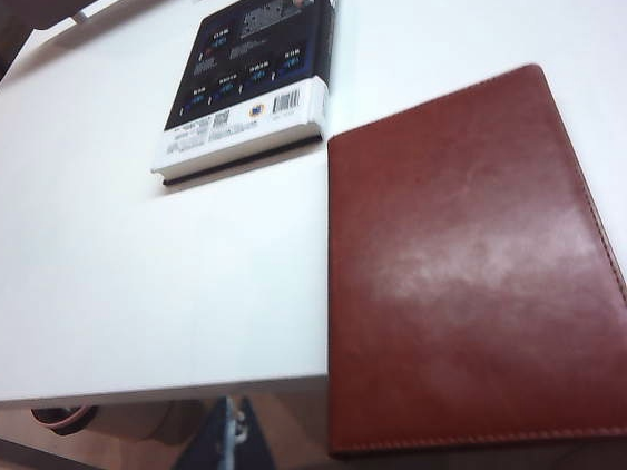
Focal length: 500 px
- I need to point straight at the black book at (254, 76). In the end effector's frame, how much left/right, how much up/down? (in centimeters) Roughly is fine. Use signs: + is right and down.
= -2, 7
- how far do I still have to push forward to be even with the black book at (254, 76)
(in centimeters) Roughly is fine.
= 41
